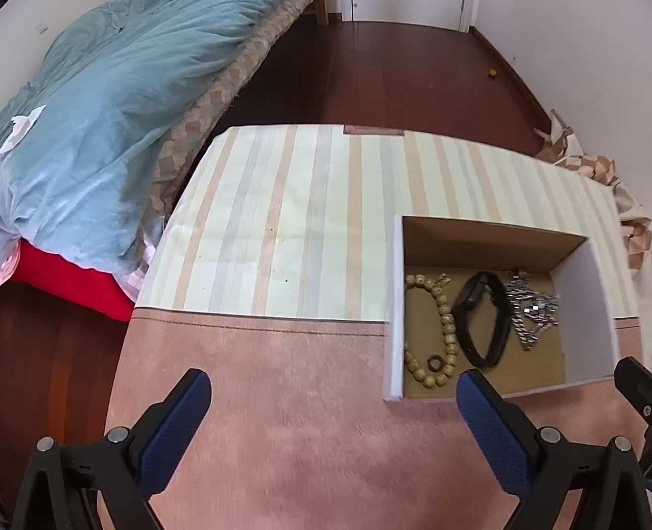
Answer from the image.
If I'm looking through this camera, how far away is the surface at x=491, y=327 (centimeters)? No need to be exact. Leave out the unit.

22

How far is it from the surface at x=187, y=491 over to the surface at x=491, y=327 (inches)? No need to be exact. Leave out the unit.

12

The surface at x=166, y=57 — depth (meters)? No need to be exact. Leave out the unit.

0.31

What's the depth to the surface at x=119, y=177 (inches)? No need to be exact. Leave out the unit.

10

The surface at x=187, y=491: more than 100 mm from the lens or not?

Yes.

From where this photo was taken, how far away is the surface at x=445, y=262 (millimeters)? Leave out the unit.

242

